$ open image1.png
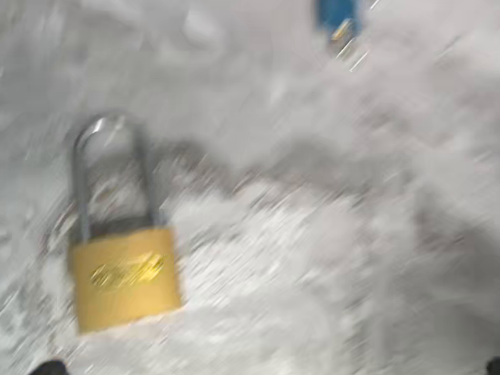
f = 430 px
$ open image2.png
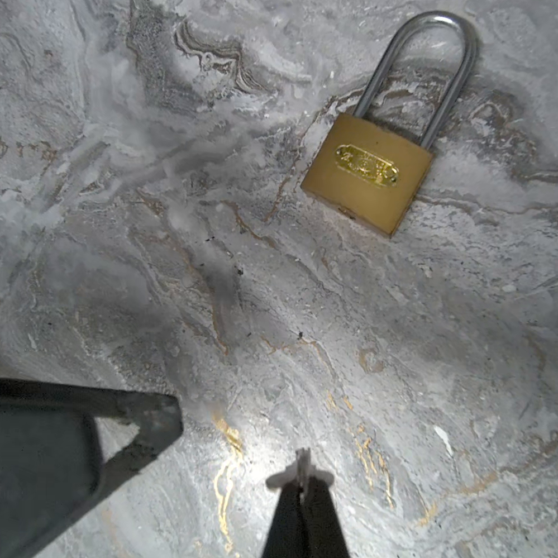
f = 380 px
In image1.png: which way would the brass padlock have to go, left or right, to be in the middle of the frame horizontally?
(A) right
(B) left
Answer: A
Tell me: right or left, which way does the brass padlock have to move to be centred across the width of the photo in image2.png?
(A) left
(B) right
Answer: A
